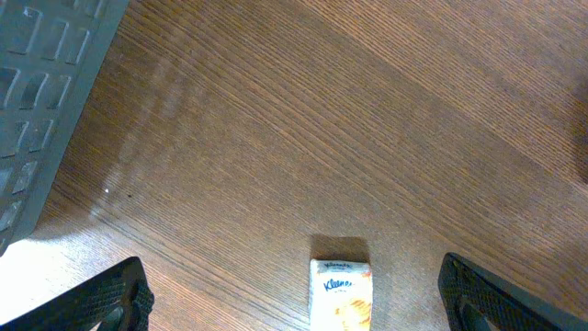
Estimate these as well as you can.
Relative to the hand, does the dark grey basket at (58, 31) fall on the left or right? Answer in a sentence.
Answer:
From the hand's current position, the dark grey basket at (58, 31) is to the left.
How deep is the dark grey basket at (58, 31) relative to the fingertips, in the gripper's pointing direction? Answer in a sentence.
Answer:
The approach depth from the fingertips to the dark grey basket at (58, 31) is about 6 inches.
